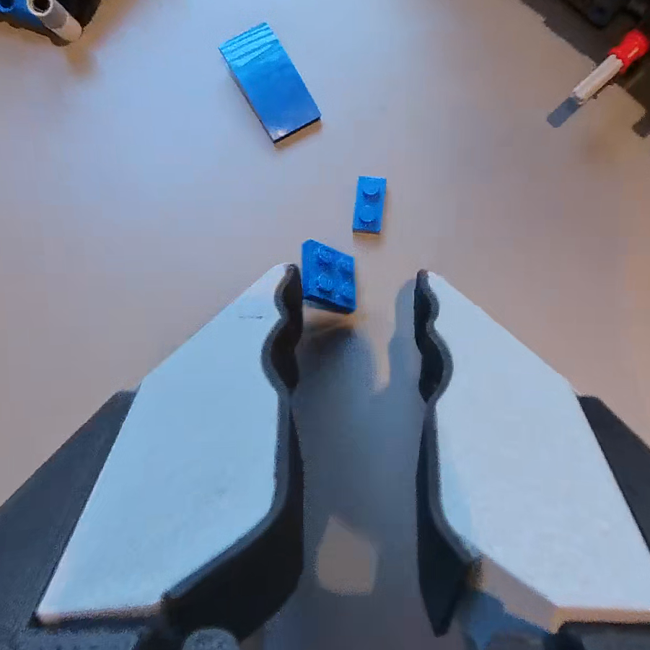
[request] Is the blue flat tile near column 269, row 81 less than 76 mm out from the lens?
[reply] No.
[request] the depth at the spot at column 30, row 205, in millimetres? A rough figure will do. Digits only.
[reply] 174
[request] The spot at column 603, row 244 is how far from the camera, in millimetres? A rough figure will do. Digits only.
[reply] 159
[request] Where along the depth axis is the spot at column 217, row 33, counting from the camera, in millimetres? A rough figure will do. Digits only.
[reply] 183
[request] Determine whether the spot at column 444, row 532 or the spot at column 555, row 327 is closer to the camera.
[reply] spot at column 444, row 532
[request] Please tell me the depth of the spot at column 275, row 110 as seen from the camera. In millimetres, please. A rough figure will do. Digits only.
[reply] 170
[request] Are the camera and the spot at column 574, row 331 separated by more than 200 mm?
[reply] No.
